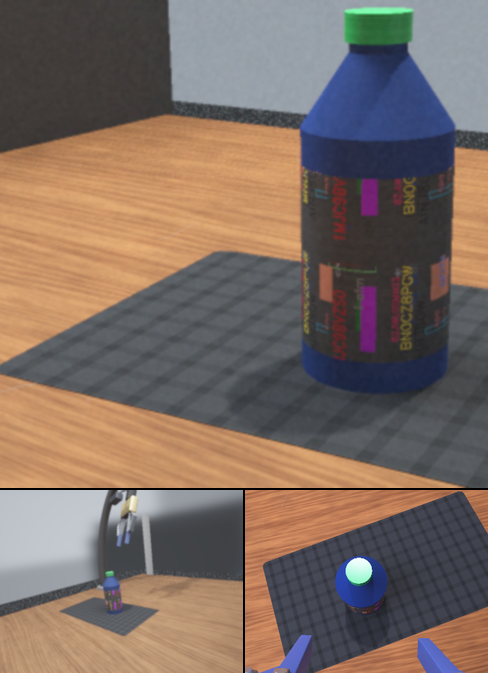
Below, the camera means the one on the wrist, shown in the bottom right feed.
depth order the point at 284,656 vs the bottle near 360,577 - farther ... the point at 284,656
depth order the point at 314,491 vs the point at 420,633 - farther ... the point at 314,491
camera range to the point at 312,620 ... 42.9cm
